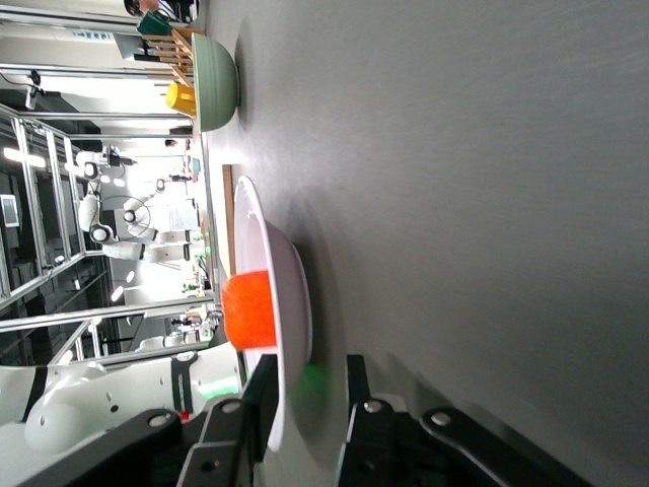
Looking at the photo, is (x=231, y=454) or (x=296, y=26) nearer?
(x=231, y=454)

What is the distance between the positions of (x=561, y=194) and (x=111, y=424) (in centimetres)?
89.7

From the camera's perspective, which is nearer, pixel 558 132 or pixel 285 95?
pixel 558 132

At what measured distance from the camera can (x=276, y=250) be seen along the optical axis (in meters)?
0.253

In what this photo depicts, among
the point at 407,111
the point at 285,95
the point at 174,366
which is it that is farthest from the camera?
the point at 174,366

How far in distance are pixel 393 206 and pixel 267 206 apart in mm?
269

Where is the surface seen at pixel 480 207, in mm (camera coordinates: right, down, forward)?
(44, -11, 112)

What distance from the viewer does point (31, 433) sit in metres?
0.681

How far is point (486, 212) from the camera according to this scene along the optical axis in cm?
11.0

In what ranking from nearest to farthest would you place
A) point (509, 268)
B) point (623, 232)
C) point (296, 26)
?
point (623, 232) → point (509, 268) → point (296, 26)

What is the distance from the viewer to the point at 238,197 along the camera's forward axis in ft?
1.175

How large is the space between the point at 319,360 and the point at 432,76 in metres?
0.206

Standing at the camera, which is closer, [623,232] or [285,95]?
[623,232]

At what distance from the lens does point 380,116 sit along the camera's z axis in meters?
0.162

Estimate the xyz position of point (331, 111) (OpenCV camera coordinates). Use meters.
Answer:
(0.002, -0.073, 0.214)

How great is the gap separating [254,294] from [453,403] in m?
0.195

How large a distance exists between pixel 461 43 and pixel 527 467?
11.3cm

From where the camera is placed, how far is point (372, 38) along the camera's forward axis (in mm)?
163

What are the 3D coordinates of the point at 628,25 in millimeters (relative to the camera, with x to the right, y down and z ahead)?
(55, -40, 72)

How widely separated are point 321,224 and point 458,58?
14.3cm

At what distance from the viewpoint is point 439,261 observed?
0.435ft

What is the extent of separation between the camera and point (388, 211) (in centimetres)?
16.2

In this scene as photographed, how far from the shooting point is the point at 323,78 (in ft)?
0.721
